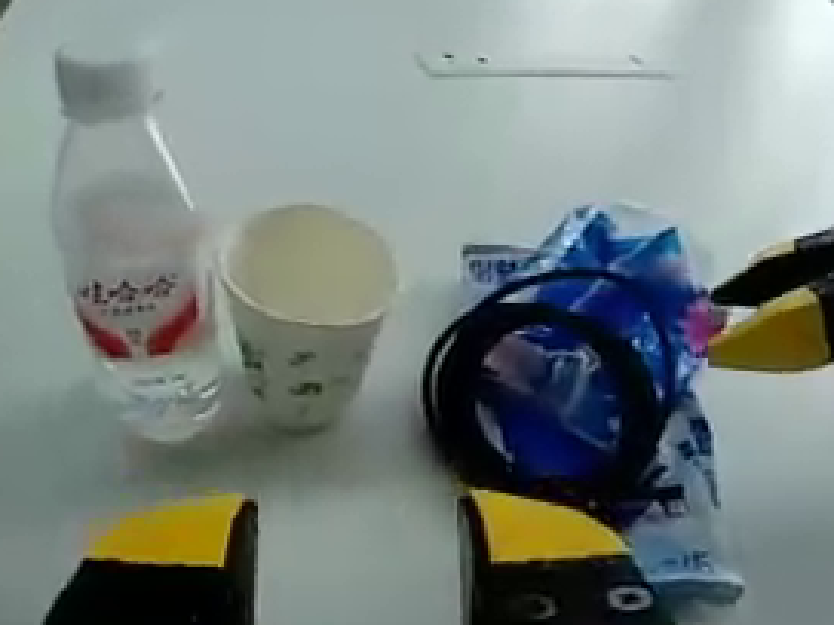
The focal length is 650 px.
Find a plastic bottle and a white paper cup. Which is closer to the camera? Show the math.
Plastic bottle: at (127, 222), depth ≈ 19.4 cm
White paper cup: at (311, 277), depth ≈ 27.8 cm
Depths: 19.4 < 27.8
Closer: plastic bottle
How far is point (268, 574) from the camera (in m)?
0.225
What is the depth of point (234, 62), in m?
0.574
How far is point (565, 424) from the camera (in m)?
0.267
